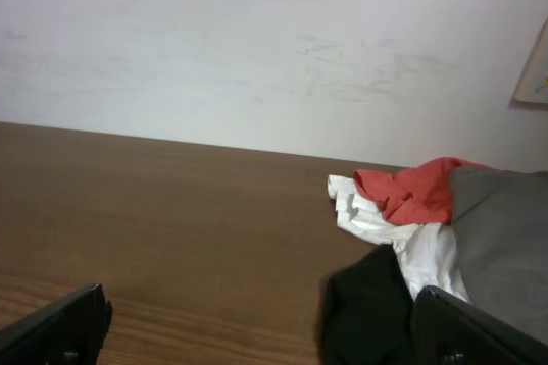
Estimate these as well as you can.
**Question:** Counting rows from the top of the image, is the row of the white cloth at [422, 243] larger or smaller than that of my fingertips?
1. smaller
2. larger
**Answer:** 1. smaller

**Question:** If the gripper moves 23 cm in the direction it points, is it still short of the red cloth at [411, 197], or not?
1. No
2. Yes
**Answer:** 2. Yes

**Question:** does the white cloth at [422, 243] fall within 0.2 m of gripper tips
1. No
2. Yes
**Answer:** 1. No

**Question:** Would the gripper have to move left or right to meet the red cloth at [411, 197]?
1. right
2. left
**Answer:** 1. right

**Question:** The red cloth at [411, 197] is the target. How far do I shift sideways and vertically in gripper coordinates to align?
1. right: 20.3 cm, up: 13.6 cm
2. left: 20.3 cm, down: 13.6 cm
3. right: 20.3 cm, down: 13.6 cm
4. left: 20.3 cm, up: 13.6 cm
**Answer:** 3. right: 20.3 cm, down: 13.6 cm

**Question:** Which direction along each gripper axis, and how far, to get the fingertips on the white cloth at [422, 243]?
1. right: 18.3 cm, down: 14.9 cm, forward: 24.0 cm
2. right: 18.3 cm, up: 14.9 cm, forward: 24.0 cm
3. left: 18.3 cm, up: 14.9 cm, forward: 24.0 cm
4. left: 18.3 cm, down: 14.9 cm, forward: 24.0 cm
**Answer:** 1. right: 18.3 cm, down: 14.9 cm, forward: 24.0 cm

